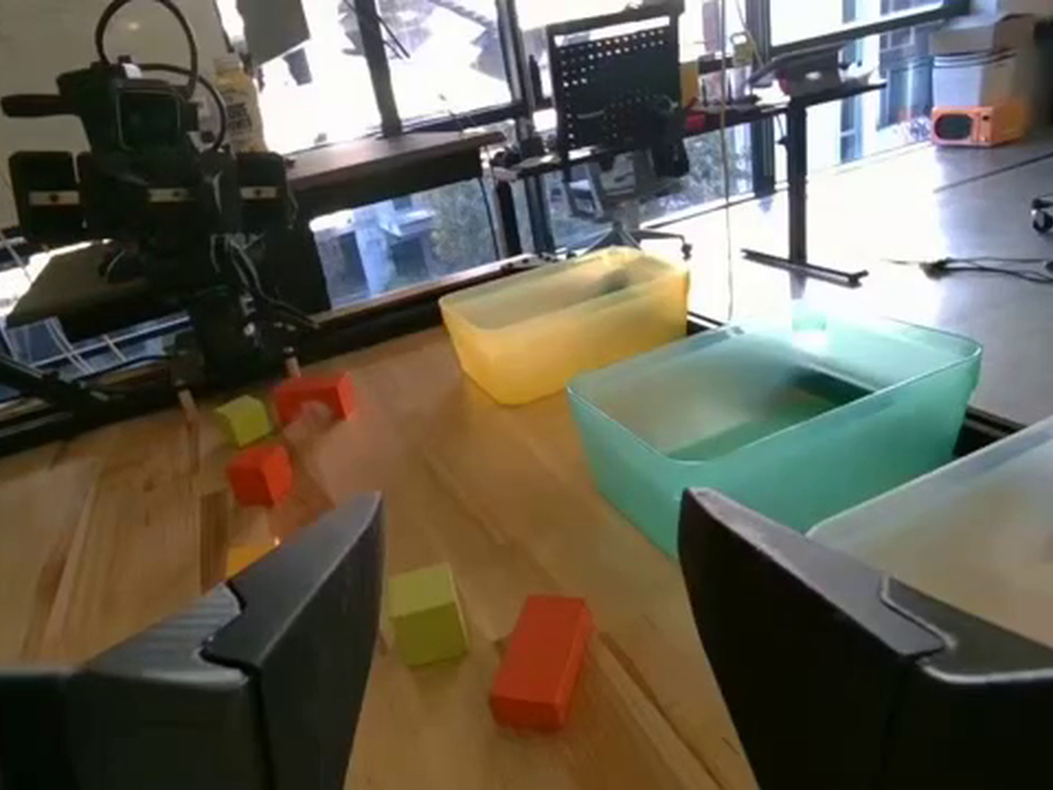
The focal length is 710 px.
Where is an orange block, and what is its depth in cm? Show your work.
Position in the image: (542, 657)
Edges: (522, 727), (559, 598)
Apparent span = √((559 - 522)² + (727 - 598)²) = 134 px
True span ≈ 6.0 cm
Distance from the camera = focal length × true span / apparent span = 710 × 6.0 / 134 = 31.8 cm
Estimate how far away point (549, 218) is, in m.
3.467
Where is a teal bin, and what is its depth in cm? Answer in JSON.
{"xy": [788, 442], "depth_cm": 32.2}
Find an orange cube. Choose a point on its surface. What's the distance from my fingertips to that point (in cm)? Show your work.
Where the fingertips would meet: at (542, 520), depth ≈ 10.9 cm
Orange cube: at (306, 391), depth ≈ 59.9 cm
Ahead = object depth - fingertip depth = 59.9 - 10.9 = 49.0 cm
Right of the fingertips ≈ -15.1 cm
Down from the fingertips ≈ -2.4 cm
Distance = √(ahead² + right² + down²) = √(49.0² + (-15.1)² + (-2.4)²) = 51.3 cm
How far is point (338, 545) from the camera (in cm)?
8.5
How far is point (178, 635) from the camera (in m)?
0.064
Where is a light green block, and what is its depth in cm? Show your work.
Position in the image: (426, 615)
Edges: (414, 570), (437, 660)
Apparent span = √((437 - 414)² + (660 - 570)²) = 93 px
True span ≈ 4.1 cm
Distance from the camera = focal length × true span / apparent span = 710 × 4.1 / 93 = 31.3 cm
